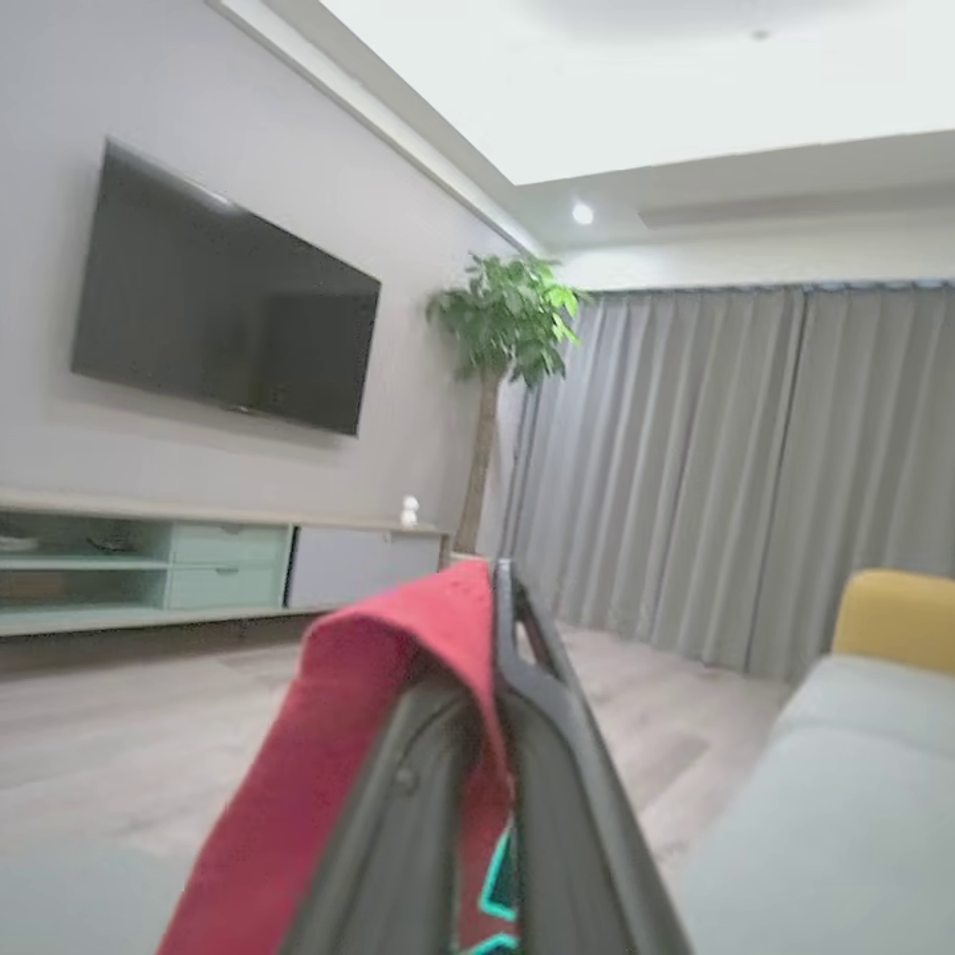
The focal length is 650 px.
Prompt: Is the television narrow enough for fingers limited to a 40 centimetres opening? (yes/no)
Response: no

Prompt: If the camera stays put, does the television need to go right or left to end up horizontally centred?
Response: right

